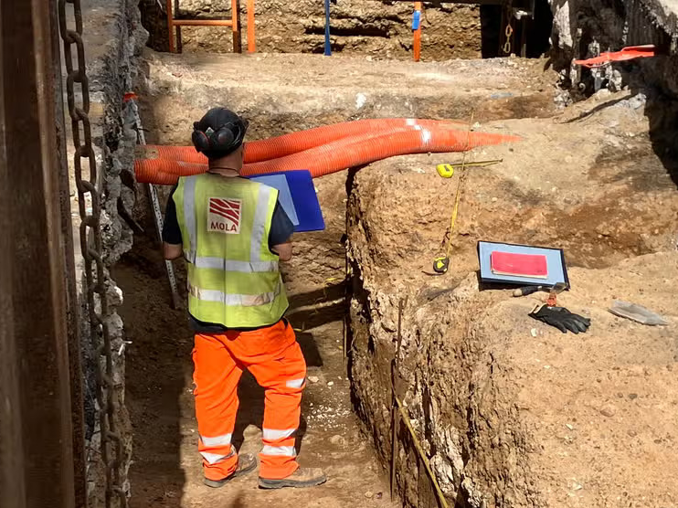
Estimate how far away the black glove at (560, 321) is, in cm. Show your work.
Opposite edges: (536, 308), (586, 331)
Real span ≈ 24.4 cm
Apparent span = √((586 − 536)² + (331 − 308)²) = 55 px
Focal length ≈ 930 px
Depth = focal length × real span ÷ apparent span = 930 × 24.4 ÷ 55 = 412.6 cm
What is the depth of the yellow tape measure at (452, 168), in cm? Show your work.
Opposite edges: (436, 166), (502, 161)
Real span ≈ 40.0 cm
Apparent span = √((502 − 436)² + (166 − 161)²) = 66 px
Depth = focal length × real span ÷ apparent span = 930 × 40.0 ÷ 66 = 563.6 cm
